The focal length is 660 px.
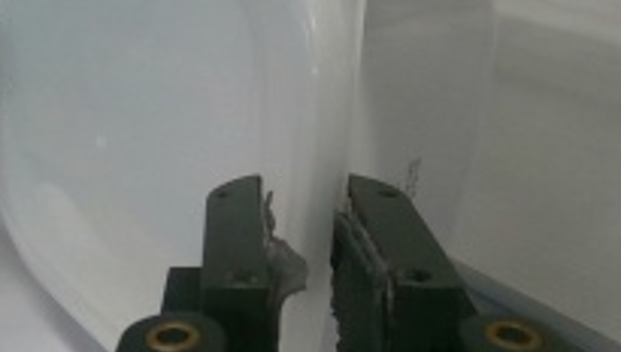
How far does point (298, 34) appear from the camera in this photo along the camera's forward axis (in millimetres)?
93

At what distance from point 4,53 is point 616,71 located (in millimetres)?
180

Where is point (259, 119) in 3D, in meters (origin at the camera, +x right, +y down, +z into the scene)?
(-0.009, -0.009, 0.108)

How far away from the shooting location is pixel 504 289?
17.7cm

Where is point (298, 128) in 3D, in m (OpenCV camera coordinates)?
(-0.002, -0.007, 0.097)

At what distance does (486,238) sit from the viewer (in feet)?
0.610

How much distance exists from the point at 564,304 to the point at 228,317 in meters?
0.122

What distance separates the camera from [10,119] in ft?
0.602

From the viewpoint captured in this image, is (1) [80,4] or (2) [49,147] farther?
(2) [49,147]

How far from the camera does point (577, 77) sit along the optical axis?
0.211 m

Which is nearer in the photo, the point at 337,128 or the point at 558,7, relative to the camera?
the point at 337,128

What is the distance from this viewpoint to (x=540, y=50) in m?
0.222

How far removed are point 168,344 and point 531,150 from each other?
0.155 meters

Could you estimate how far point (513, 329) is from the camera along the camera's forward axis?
7.2cm

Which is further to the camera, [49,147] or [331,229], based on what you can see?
[49,147]

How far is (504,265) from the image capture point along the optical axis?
0.180m

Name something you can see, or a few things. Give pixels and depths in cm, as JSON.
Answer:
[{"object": "container", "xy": [165, 56], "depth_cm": 13.2}]

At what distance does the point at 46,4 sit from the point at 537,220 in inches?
5.56
